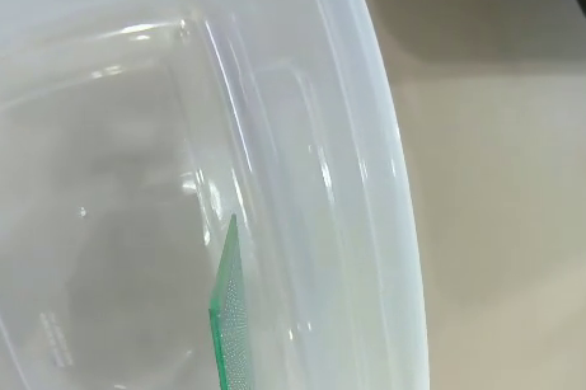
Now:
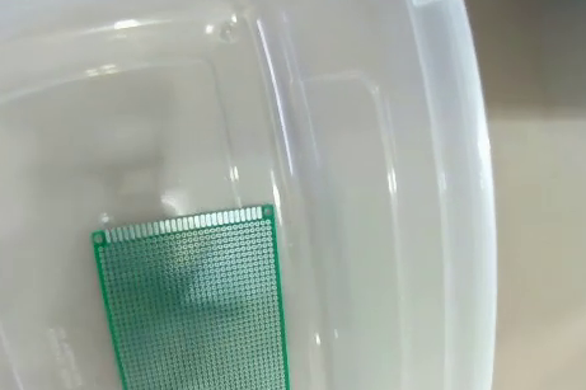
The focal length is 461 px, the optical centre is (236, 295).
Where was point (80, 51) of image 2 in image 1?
[49, 66]
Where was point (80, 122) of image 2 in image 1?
[54, 129]
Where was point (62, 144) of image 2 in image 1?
[40, 149]
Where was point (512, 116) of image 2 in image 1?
[474, 85]
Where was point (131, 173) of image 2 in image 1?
[102, 170]
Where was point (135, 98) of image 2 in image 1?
[101, 103]
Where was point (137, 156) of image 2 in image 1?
[107, 155]
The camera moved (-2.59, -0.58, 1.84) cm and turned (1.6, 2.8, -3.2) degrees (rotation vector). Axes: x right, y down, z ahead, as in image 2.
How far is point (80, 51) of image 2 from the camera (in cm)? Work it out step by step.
Same point in image 1: (49, 66)
Lens distortion: too large to triangulate
Depth by eye ≈ 16.9 cm
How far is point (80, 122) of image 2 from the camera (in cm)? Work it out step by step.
Same point in image 1: (54, 129)
Lens distortion: too large to triangulate
Depth by eye ≈ 17.7 cm
